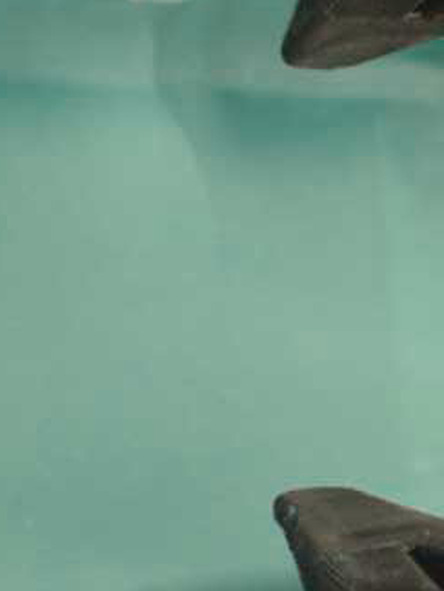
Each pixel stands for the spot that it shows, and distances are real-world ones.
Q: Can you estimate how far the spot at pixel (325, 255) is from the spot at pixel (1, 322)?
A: It comes to 11.7 centimeters.
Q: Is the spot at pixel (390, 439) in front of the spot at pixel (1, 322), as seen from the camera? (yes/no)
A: no
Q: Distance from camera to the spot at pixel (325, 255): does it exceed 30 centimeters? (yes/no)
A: yes
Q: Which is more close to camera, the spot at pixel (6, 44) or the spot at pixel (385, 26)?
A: That's the spot at pixel (385, 26).
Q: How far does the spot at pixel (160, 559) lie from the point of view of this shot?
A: About 37.6 centimeters.
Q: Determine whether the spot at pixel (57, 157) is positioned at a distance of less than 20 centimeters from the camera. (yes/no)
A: no
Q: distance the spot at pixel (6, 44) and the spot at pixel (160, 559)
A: Estimated: 17.1 centimeters.
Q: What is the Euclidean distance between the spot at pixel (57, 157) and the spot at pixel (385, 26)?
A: Just about 24.0 centimeters.
